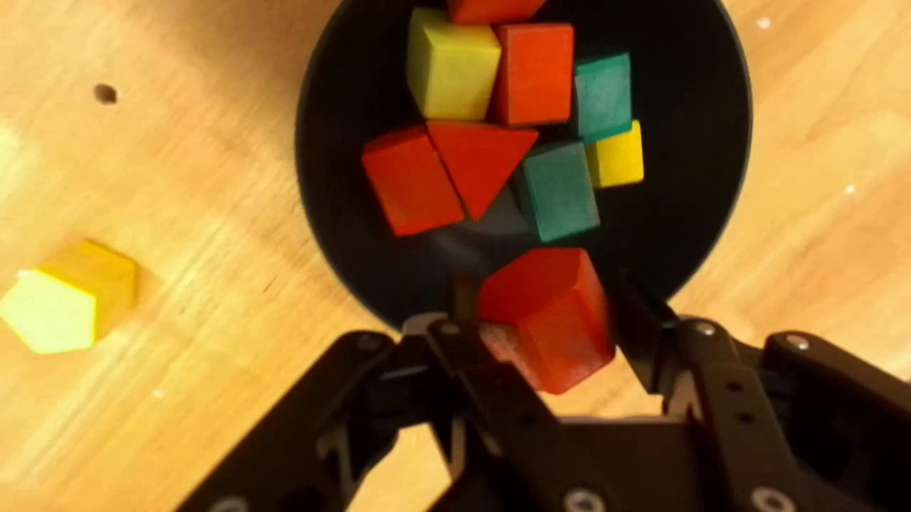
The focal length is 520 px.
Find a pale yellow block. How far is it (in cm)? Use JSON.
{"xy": [454, 67], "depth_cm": 20.0}
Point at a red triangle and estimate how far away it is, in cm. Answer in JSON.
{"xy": [480, 161], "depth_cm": 21.7}
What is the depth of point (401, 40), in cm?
22.0
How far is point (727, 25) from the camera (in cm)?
18.6
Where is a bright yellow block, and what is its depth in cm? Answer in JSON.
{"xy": [619, 157], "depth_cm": 23.4}
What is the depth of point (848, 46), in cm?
25.7
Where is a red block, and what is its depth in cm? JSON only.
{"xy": [551, 321], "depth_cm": 14.9}
